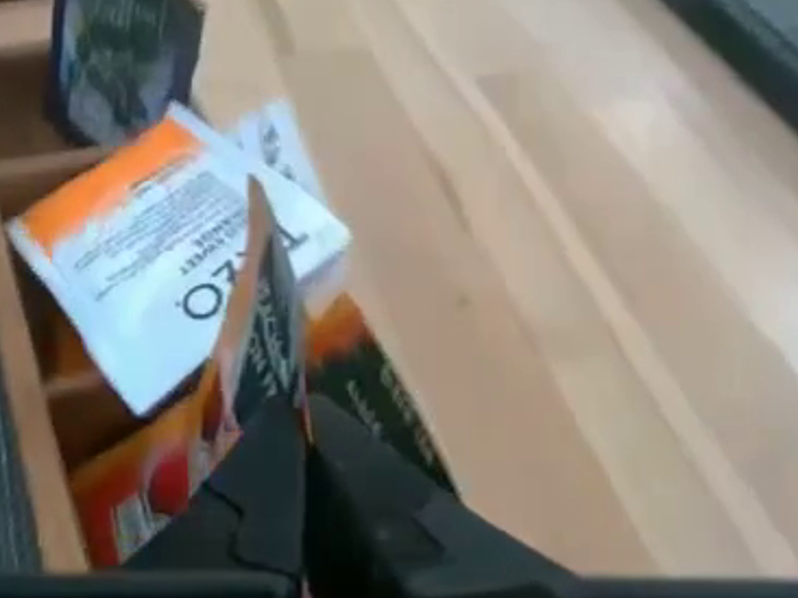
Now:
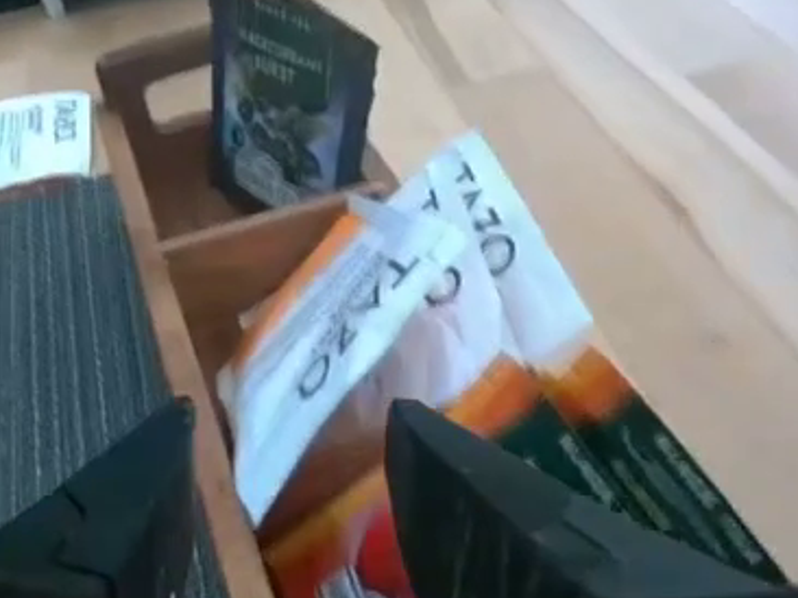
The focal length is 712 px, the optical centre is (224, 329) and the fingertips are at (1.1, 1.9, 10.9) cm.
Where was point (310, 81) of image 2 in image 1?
[144, 31]
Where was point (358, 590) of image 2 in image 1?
[148, 512]
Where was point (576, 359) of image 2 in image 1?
[332, 303]
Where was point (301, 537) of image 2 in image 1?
[105, 463]
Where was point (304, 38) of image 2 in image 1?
out of view
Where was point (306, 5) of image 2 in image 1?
out of view
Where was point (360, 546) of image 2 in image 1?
[153, 474]
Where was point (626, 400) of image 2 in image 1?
[364, 340]
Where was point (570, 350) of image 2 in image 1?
[330, 296]
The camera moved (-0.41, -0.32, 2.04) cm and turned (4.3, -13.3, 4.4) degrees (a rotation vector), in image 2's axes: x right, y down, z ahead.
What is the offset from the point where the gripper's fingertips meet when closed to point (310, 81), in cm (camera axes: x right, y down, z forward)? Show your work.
Match in image 1: (144, 31)
Lens distortion: small, but the parallax is too slight for a reliable depth
Depth ≈ 20.8 cm
Right of the camera = (x - centre x) * depth / focal length = (310 - 224) * 20.8 / 712 = 2.5 cm
Down from the camera = (y - centre y) * depth / focal length = (81 - 329) * 20.8 / 712 = -7.2 cm
Offset = (right, down, depth) - fingertips = (2.5, -7.2, 20.8) - (1.1, 1.9, 10.9) = (1.4, -9.1, 9.9) cm
If I closed now, would that point be between the fingertips? no
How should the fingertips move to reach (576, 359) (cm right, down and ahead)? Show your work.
Match in image 1: (332, 303)
Lens distortion: small
Without the rotation = (332, 303) rotated by (-4.3, 13.3, -4.4) degrees = (510, 341)
Shift in x = 510 - 576 = -66 px
Pixels from centre = 510 - 224 = 286 px
Depth = (focal length * move right - pixels from centre * move ahead) / shift = (712 * (-0.41) - 286 * 2.04) / (-66) = (-291.92 - 583.44) / (-66) = -875.36 / (-66) = 13.3 cm
Right of the camera = (x - centre x) * depth / focal length = (576 - 224) * 13.3 / 712 = 6.6 cm
Down from the camera = (y - centre y) * depth / focal length = (359 - 329) * 13.3 / 712 = 0.6 cm
Offset = (right, down, depth) - fingertips = (6.6, 0.6, 13.3) - (1.1, 1.9, 10.9) = (5.5, -1.3, 2.4) cm
If I closed now, would that point be between the fingertips? no
